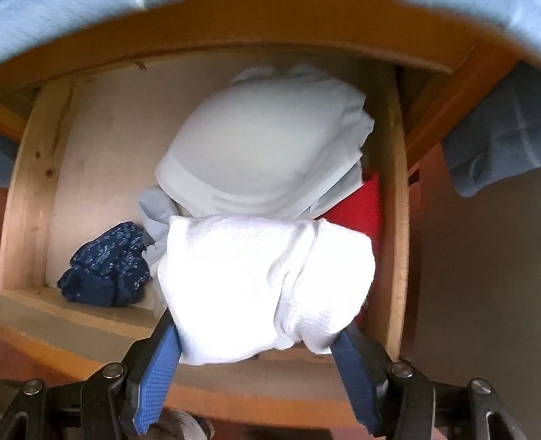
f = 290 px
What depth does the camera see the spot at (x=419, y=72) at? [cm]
17.7 cm.
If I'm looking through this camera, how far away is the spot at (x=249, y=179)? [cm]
19.9 cm.
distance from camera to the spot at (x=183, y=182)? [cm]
21.6 cm.
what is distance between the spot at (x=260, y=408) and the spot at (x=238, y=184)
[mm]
143 mm.
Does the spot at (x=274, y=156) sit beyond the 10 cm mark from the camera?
Yes.
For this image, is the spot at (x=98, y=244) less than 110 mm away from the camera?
No.
